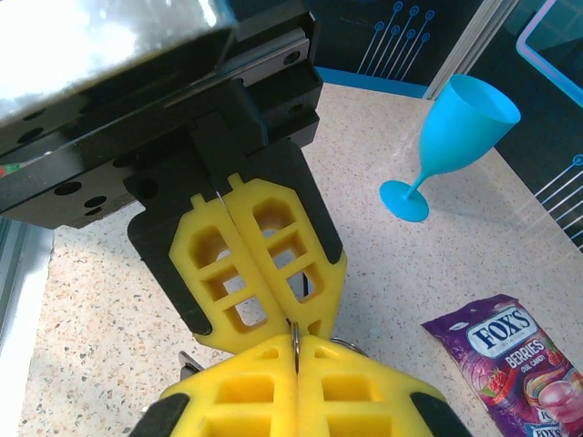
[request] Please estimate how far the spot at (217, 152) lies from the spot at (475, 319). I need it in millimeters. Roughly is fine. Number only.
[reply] 369
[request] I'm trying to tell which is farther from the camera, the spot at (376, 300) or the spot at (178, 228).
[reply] spot at (376, 300)
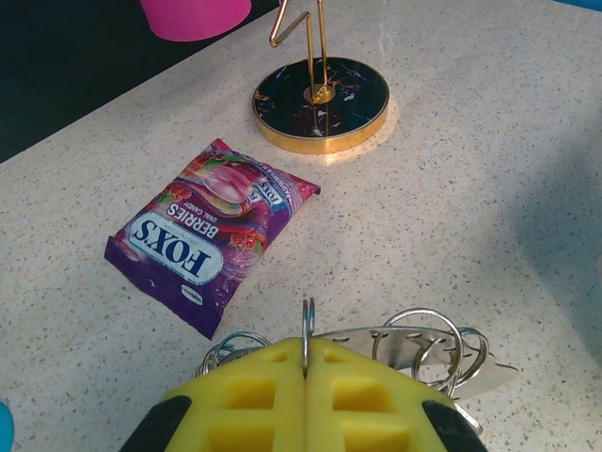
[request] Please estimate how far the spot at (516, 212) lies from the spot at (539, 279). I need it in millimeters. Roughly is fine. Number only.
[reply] 66
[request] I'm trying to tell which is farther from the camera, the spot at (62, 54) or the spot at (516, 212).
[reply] spot at (62, 54)
